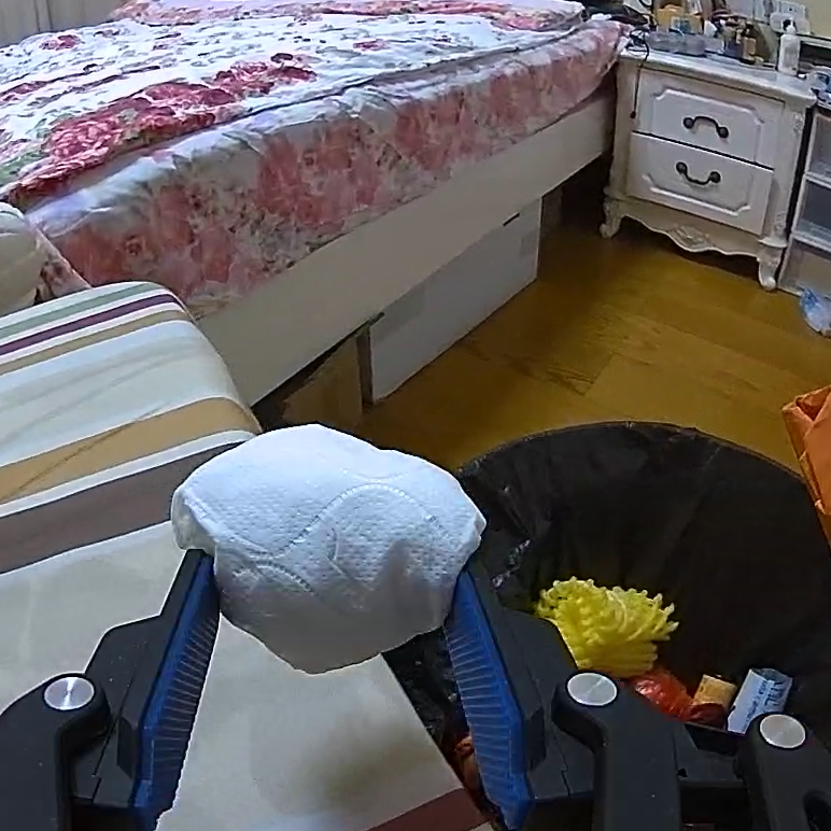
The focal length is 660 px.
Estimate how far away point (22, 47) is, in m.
1.820
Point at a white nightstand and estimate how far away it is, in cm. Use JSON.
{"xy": [706, 151], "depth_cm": 140.7}
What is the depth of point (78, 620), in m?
0.191
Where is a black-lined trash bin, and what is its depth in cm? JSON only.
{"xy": [695, 455], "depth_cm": 32.8}
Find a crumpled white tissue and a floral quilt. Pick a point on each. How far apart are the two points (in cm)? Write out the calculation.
Crumpled white tissue: at (328, 541), depth ≈ 10.8 cm
Floral quilt: at (211, 109), depth ≈ 71.3 cm
Offset across the image ≈ 39.2 cm
Depth offset = 71.3 - 10.8 = 60.5 cm
Total distance = √(offset across the image² + depth offset²) = √(39.2² + 60.5²) = 72.1 cm
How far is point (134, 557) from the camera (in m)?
0.210
